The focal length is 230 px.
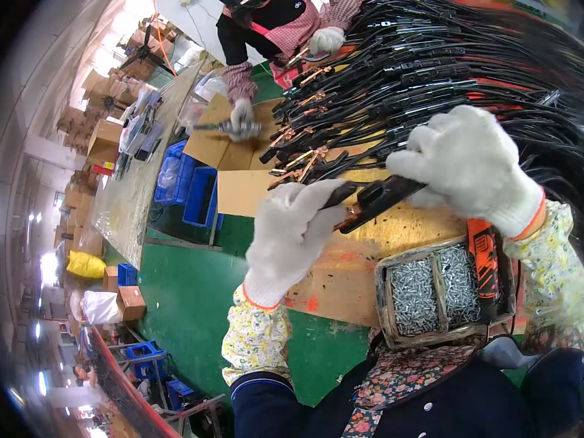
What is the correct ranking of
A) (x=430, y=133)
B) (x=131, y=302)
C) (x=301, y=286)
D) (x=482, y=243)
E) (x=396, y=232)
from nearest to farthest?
1. (x=430, y=133)
2. (x=482, y=243)
3. (x=396, y=232)
4. (x=301, y=286)
5. (x=131, y=302)

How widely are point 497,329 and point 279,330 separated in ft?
1.39

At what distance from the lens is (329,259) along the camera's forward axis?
18.26 inches

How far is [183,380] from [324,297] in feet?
6.95

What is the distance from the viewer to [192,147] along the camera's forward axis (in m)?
0.76

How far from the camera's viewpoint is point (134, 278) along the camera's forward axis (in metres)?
2.13

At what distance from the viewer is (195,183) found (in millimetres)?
1745

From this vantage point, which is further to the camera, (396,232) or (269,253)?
(396,232)

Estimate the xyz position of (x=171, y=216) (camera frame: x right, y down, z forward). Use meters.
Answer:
(-1.225, -0.024, 2.043)

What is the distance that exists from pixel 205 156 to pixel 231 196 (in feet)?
0.64

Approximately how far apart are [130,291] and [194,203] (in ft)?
4.61

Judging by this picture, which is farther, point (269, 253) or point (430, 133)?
point (269, 253)

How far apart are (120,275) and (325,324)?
7.966ft

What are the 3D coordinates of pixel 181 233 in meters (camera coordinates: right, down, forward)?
(-1.029, 0.134, 1.915)

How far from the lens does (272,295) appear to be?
24.1cm

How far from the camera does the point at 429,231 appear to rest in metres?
0.38

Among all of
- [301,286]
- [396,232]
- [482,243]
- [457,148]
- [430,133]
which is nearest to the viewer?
[457,148]

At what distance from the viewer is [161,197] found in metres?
2.03

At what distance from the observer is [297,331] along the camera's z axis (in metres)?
1.25

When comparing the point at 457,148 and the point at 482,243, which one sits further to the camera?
the point at 482,243

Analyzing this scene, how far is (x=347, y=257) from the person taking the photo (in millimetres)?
445

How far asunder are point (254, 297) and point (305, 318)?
1169 millimetres

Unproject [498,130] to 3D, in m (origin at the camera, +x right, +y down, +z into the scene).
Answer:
(0.172, -0.078, 0.119)
